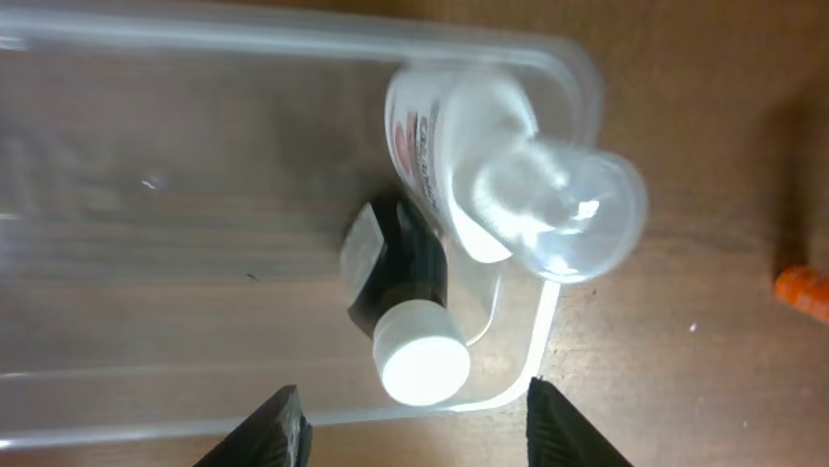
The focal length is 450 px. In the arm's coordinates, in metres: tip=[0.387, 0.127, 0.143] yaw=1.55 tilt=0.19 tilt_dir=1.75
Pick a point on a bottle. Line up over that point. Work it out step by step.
Bottle: at (393, 259)
Where the gripper would land: (344, 204)
Gap right in the picture: about 0.014 m
Gap up in the picture: about -0.003 m
Picture right, in the arm's axes = (cos(yaw), sin(yaw)) = (cos(1.55), sin(1.55)) = (0.021, 1.000)
Picture up, in the arm's axes = (-sin(yaw), cos(yaw)) = (-1.000, 0.021)
Move = gap right * picture right + gap up * picture up = 0.014 * (0.021, 1.000) + (-0.003) * (-1.000, 0.021) = (0.003, 0.014) m
Target = tip + move = (0.387, 0.127) + (0.003, 0.014) = (0.390, 0.141) m
Length of the move = sqrt(0.003^2 + 0.014^2) = 0.014 m
Already lined up (within 0.02 m)? 0.014 < 0.02, so yes
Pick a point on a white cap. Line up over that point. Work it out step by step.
White cap: at (420, 350)
Where the gripper would land: (344, 204)
Gap right in the picture: about 0.015 m
Gap up in the picture: about -0.014 m
Picture right, in the arm's axes = (cos(yaw), sin(yaw)) = (cos(1.55), sin(1.55)) = (0.021, 1.000)
Picture up, in the arm's axes = (-sin(yaw), cos(yaw)) = (-1.000, 0.021)
Move = gap right * picture right + gap up * picture up = 0.015 * (0.021, 1.000) + (-0.014) * (-1.000, 0.021) = (0.014, 0.015) m
Target = tip + move = (0.387, 0.127) + (0.014, 0.015) = (0.401, 0.142) m
Length of the move = sqrt(0.014^2 + 0.015^2) = 0.021 m
Already lined up (within 0.02 m)? 0.021 >= 0.02, so no
